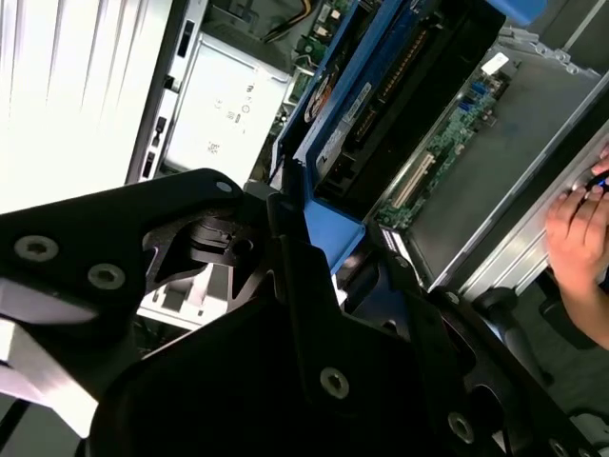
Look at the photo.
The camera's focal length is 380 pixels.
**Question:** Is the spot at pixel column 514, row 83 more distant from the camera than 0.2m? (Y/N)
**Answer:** Y

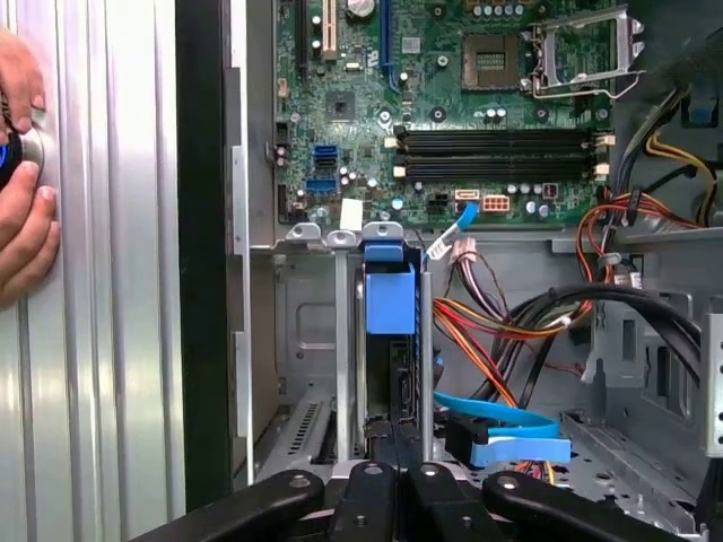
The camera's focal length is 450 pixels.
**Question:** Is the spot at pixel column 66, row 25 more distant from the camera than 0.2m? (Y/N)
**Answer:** Y

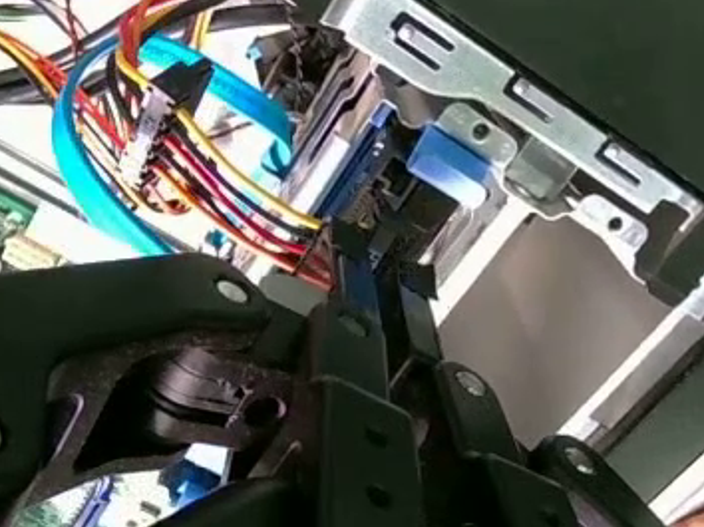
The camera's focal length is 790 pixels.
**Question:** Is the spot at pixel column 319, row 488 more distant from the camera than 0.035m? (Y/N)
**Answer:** Y

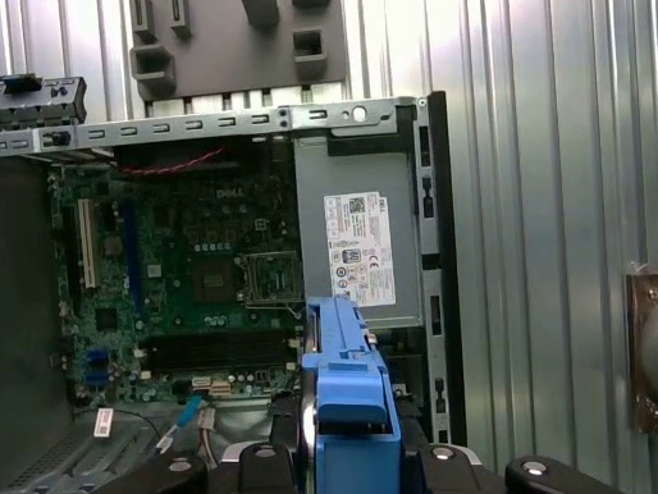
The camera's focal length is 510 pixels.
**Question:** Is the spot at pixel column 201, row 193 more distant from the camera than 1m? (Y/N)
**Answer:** N

